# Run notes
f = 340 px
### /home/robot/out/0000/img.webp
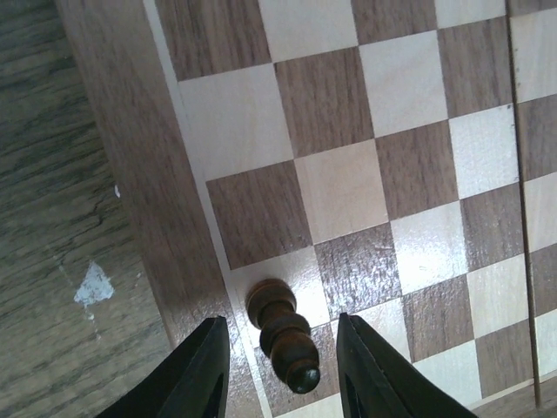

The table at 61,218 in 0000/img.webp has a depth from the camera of 12.3 cm.
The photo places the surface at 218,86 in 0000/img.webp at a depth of 10.4 cm.
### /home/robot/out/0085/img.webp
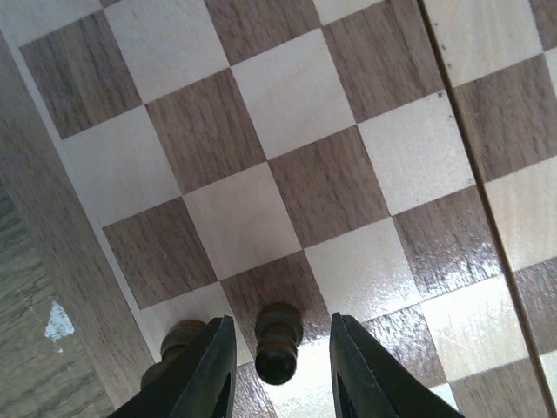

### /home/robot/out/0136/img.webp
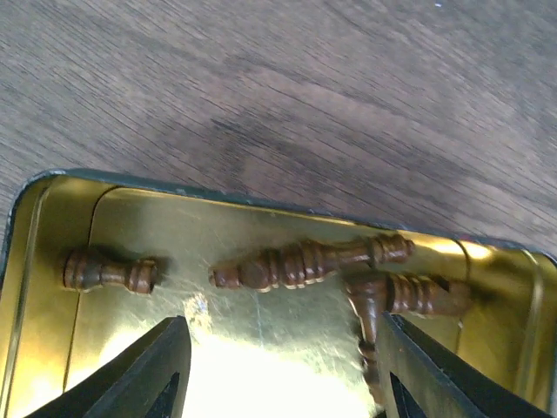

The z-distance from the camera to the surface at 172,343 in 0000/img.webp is 11.5 cm.
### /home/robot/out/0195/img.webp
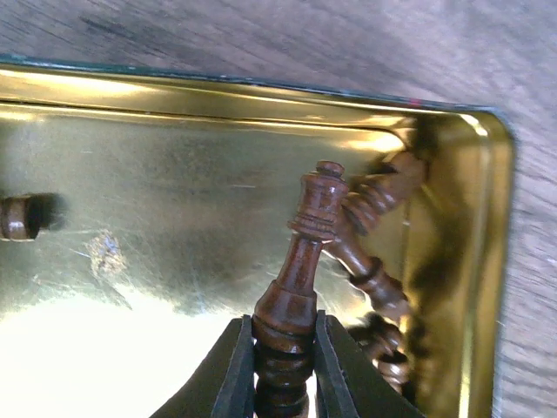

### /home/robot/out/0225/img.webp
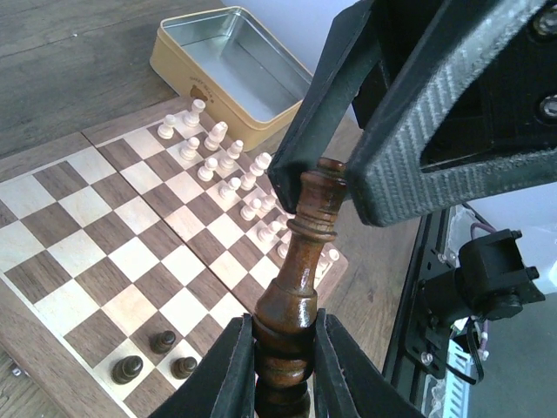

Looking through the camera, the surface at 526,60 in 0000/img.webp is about 12.6 cm away.
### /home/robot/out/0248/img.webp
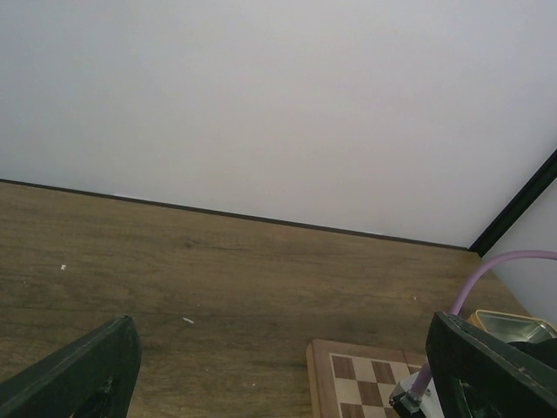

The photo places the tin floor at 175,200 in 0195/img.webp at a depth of 12.4 cm.
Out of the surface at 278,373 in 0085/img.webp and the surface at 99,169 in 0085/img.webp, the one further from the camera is the surface at 99,169 in 0085/img.webp.
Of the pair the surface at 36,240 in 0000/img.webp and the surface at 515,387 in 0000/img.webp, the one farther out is the surface at 515,387 in 0000/img.webp.
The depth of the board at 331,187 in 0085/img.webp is 10.8 cm.
